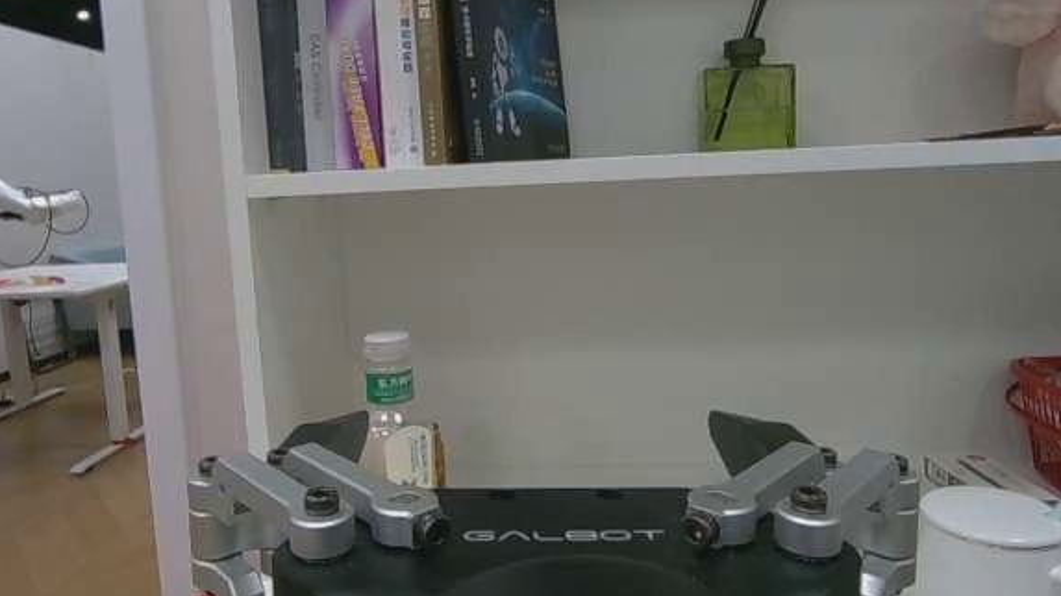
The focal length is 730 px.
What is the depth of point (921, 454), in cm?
80.6
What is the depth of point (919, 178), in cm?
77.4
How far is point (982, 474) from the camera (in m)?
0.71
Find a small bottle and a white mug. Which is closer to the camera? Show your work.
Small bottle: pixel (748, 95), depth ≈ 74.5 cm
White mug: pixel (995, 576), depth ≈ 45.5 cm
Depths: 45.5 < 74.5
Closer to the camera: white mug
